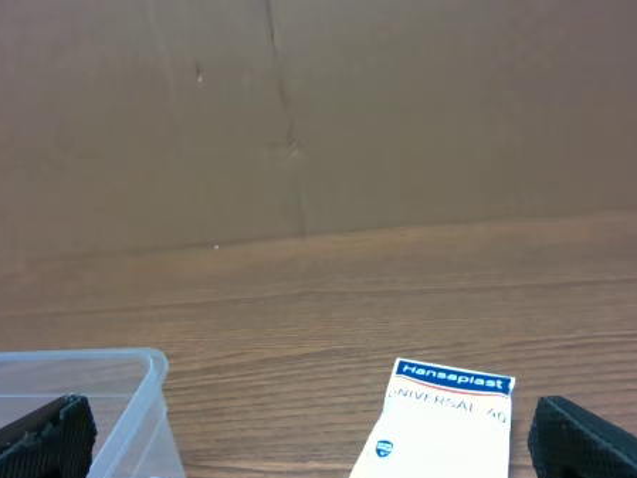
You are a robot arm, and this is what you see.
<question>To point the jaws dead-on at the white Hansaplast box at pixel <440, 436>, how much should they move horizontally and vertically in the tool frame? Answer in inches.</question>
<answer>It's 3.0 in to the right and 5.1 in down.</answer>
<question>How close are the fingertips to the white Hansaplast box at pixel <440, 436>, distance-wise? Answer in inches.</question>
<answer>Looks like 7.6 in.</answer>
